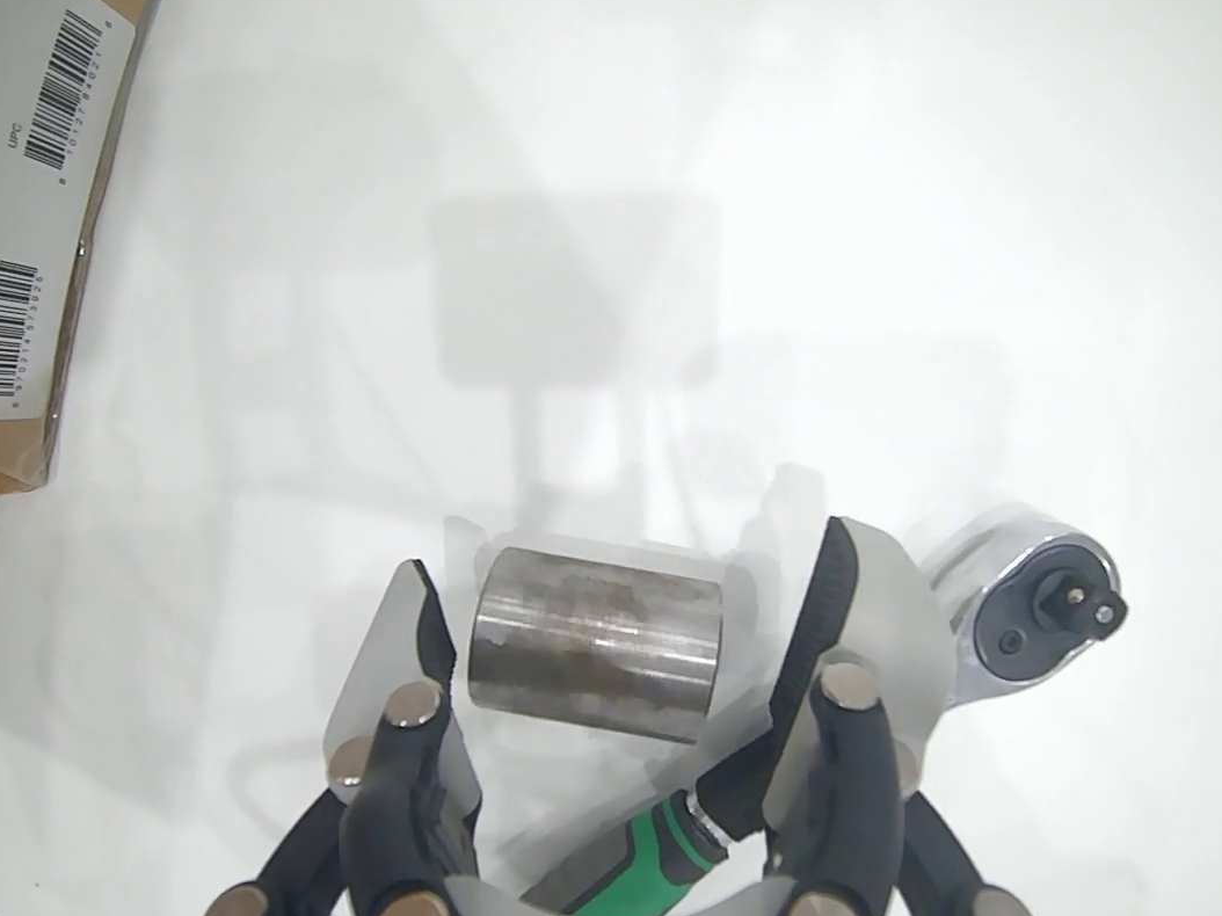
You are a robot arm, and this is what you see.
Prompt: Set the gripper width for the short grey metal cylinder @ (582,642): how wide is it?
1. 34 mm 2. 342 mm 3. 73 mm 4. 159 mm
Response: 1

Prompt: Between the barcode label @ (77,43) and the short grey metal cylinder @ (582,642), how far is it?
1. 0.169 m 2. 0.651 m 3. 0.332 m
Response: 1

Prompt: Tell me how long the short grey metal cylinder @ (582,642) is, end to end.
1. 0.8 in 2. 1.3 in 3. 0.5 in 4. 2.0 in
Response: 4

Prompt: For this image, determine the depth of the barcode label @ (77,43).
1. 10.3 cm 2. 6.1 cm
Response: 1

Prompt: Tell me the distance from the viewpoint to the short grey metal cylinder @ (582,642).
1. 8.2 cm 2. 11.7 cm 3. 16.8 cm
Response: 2

